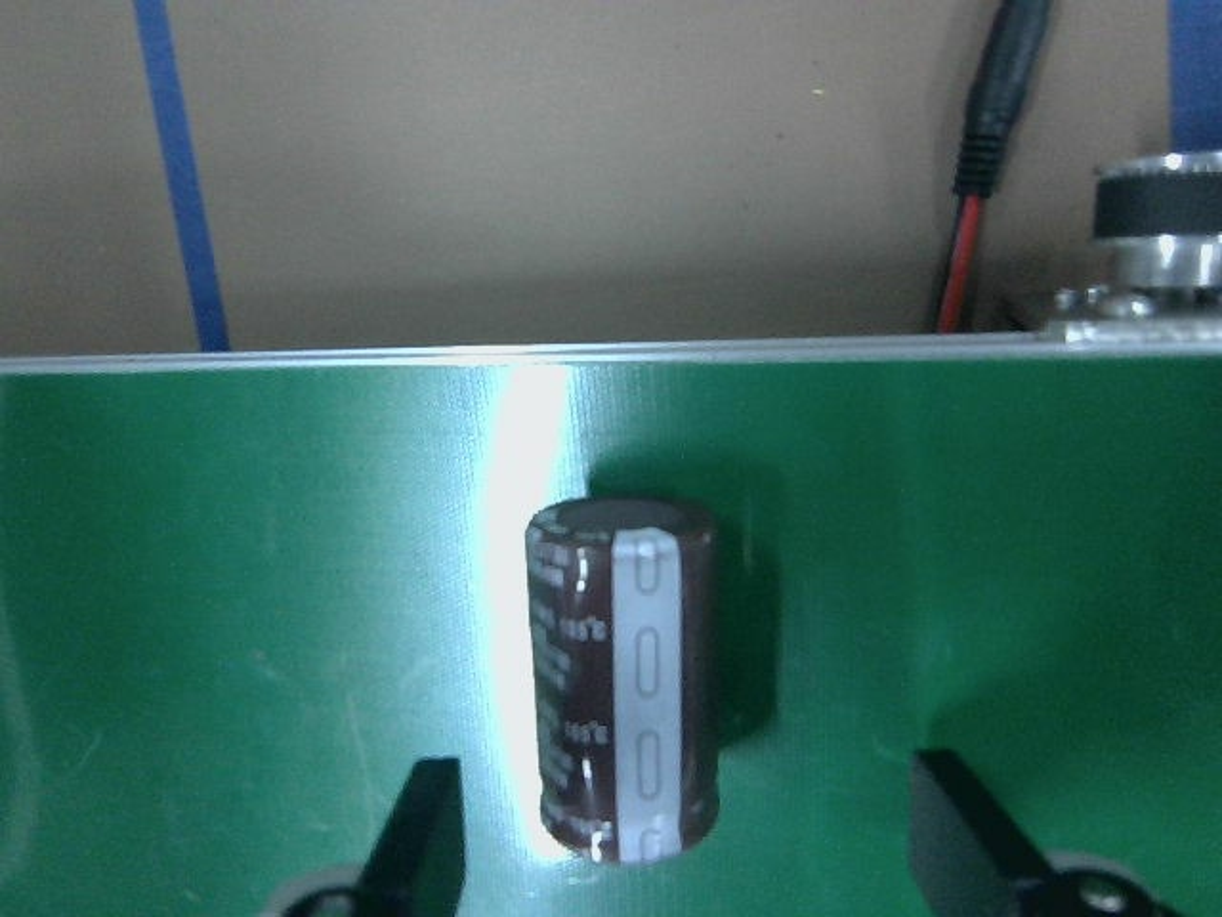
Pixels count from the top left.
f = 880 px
[request] How much jaw opening does the capacitor require? Round it. Tell me briefly.
[reply] The capacitor: about 3 centimetres.
[request] How far away from the viewer does the capacitor sit? Round it. Tell me briefly.
[reply] 13 centimetres from the camera.
[request] How long is the capacitor in actual size? Round it. Answer in a sentence.
[reply] I make the capacitor about 6 centimetres.
